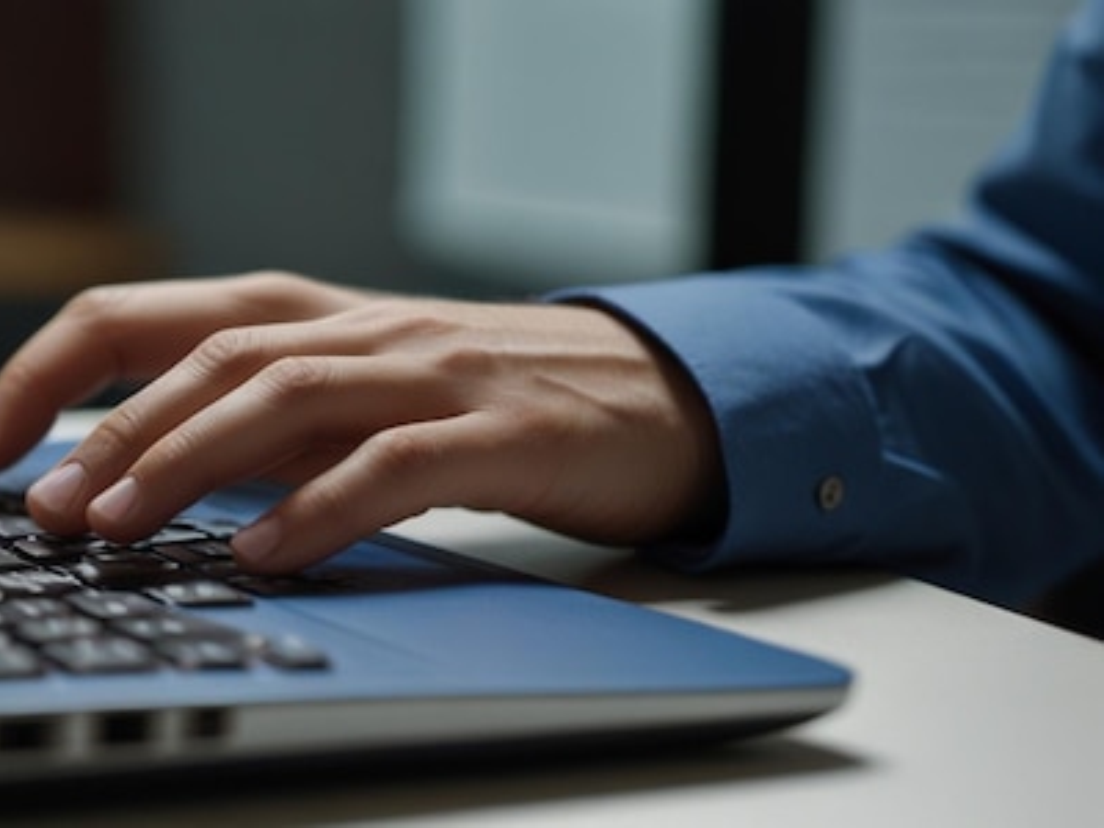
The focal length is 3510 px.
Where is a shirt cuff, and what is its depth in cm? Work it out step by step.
Position in the image: (765, 415)
Opposite edges: (696, 277), (837, 558)
Apparent size = sqrt((837 - 696)^2 + (558 - 277)^2) = 314 px
True size ≈ 7.8 cm
Distance = focal length * true size / apparent size = 3510 * 7.8 / 314 = 87.2 cm
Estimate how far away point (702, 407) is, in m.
0.866
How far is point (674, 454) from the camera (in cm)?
85.2
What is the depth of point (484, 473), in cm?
80.3
